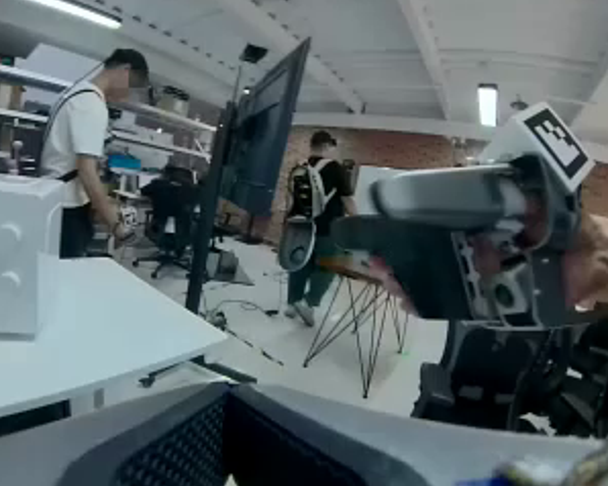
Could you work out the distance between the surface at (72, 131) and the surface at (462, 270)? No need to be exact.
About 1.46 meters, straight-line.
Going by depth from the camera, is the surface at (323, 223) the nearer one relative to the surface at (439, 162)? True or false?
True.
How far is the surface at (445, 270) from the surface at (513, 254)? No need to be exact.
That's roughly 0.05 meters.
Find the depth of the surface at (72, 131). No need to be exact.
Looks like 1.04 meters.
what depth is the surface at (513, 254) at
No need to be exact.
Estimated at 0.19 meters.
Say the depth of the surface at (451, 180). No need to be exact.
Around 0.18 meters.
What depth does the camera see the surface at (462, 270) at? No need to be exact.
About 0.20 meters.
